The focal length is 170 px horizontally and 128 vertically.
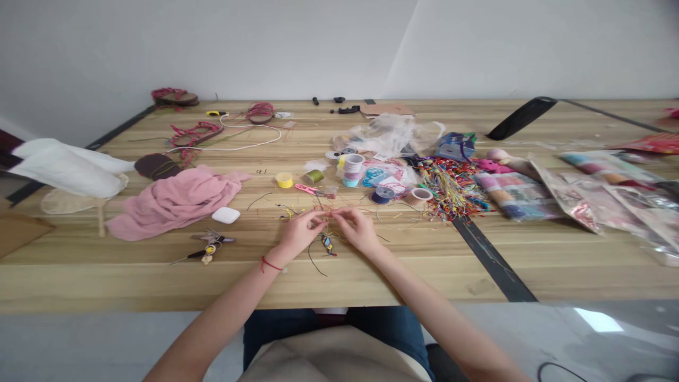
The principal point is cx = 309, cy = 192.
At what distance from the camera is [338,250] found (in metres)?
0.35

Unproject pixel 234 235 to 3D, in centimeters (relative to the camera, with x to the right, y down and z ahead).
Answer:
(-17.3, 13.4, 38.3)

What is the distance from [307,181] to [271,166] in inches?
6.11

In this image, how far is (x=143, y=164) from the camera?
0.49 metres

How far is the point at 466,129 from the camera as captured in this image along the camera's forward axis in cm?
70.8

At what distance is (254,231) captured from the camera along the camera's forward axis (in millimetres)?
390

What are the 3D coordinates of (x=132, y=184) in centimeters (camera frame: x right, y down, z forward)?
(-54.1, -3.1, 50.5)

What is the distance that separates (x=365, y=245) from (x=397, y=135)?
47.0cm

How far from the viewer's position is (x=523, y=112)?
589mm

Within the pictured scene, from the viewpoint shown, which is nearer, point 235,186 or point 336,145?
point 235,186

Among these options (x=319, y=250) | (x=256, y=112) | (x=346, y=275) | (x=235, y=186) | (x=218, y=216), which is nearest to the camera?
(x=346, y=275)

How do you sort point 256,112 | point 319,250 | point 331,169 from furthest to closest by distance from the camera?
point 256,112
point 331,169
point 319,250

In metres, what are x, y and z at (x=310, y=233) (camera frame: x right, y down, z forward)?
(0.003, 0.111, 0.333)

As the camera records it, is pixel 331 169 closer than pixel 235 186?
No

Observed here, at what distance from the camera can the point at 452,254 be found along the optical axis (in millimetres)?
346

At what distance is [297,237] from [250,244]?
127 millimetres

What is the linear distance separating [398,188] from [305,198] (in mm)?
262

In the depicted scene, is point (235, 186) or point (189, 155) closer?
point (235, 186)

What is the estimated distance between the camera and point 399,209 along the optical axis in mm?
429

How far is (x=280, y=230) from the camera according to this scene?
392 mm

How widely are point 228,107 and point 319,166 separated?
2.374 ft

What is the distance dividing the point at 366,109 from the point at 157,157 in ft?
3.08

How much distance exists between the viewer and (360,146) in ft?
1.79
